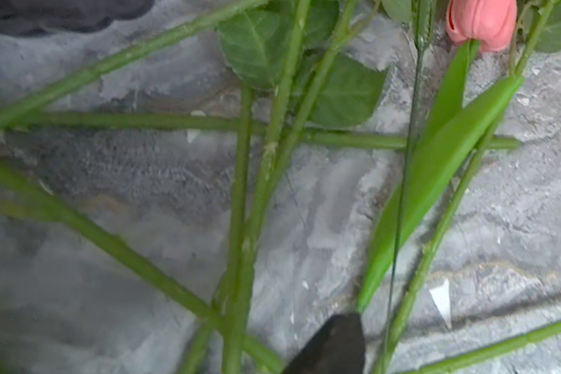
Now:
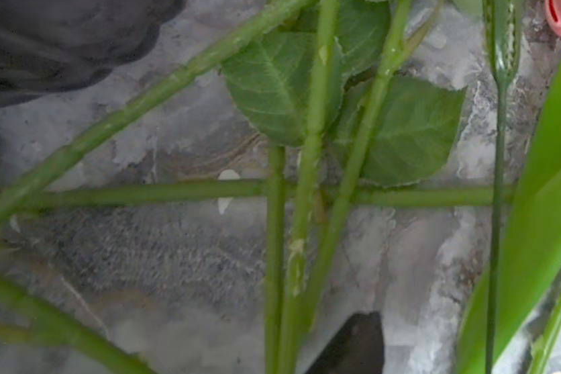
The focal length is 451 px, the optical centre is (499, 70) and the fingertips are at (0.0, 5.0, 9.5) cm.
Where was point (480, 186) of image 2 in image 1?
[393, 137]
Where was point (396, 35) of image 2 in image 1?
[343, 25]
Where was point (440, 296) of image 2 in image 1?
[358, 214]
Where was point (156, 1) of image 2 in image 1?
out of view
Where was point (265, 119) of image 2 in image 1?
[245, 68]
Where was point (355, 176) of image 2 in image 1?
[305, 119]
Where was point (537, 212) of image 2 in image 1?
[432, 147]
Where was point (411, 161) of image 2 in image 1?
[344, 114]
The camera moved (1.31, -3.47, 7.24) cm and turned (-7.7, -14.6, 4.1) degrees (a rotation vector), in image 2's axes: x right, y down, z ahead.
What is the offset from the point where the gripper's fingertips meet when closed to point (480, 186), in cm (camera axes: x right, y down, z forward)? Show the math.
Same point in image 1: (393, 137)
Lens distortion: small
With the camera's turn undone = (393, 137) rotated by (7.7, 14.6, -4.1) degrees = (513, 78)
Shift in y = 78 - 186 = -108 px
Pixels from centre = 78 - 70 = 8 px
Depth = (focal length × move down - pixels from centre × move ahead) / shift = (451 × (-3.47) - 8 × 7.24) / (-108) = (-1564.97 - 57.92) / (-108) = -1622.89 / (-108) = 15.0 cm
Right of the camera ≈ -0.6 cm
Down from the camera ≈ 3.6 cm
Offset = (right, down, depth) - fingertips = (-0.6, 3.6, 15.0) - (0.0, 5.0, 9.5) = (-0.6, -1.4, 5.5) cm
Between the fingers? no
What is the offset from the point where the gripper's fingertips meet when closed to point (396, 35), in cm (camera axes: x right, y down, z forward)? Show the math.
Same point in image 1: (343, 25)
Lens distortion: small
With the camera's turn undone = (343, 25) rotated by (7.7, 14.6, -4.1) degrees = (457, -27)
Shift in y = -27 - 35 = -62 px
Pixels from centre = -27 - 70 = -97 px
Depth = (focal length × move down - pixels from centre × move ahead) / shift = (451 × (-3.47) - (-97) × 7.24) / (-62) = (-1564.97 - (-702.28)) / (-62) = -862.69 / (-62) = 13.9 cm
Right of the camera = (x - centre x) × depth / focal length = (396 - 499) × 13.9 / 451 = -3.2 cm
Down from the camera = (y - centre y) × depth / focal length = (35 - 70) × 13.9 / 451 = -1.1 cm
Offset = (right, down, depth) - fingertips = (-3.2, -1.1, 13.9) - (0.0, 5.0, 9.5) = (-3.2, -6.1, 4.4) cm
Between the fingers? no
